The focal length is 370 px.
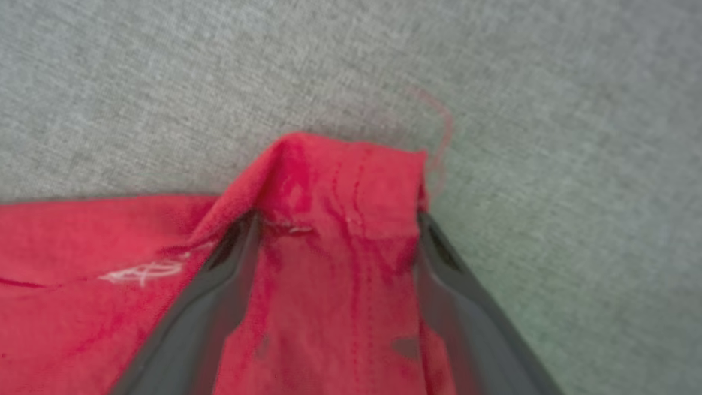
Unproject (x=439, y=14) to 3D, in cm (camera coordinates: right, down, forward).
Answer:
(2.0, -4.1, 8.3)

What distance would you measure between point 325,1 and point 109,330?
0.10 m

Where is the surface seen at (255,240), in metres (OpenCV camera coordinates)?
(-0.024, 0.011, 0.090)

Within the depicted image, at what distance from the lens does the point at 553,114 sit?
0.287ft

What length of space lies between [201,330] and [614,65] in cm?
10.7

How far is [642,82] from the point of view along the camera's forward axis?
8.8cm

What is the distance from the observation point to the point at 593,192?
0.299ft

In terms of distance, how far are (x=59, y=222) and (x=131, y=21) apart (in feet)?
0.17

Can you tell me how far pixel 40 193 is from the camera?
84 millimetres

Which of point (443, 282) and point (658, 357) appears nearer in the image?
point (443, 282)

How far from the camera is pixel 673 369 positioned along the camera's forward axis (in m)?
0.10

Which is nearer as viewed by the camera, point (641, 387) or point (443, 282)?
point (443, 282)

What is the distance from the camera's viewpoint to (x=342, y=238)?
0.297 feet

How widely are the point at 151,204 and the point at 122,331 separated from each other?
3.8 cm

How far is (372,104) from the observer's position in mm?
84

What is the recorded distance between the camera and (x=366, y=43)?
0.08 m

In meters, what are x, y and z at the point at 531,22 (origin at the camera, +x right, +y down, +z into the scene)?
(0.041, -0.040, 0.084)

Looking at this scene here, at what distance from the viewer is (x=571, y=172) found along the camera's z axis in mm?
90

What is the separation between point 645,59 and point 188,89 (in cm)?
10.6

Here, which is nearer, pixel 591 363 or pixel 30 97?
pixel 30 97
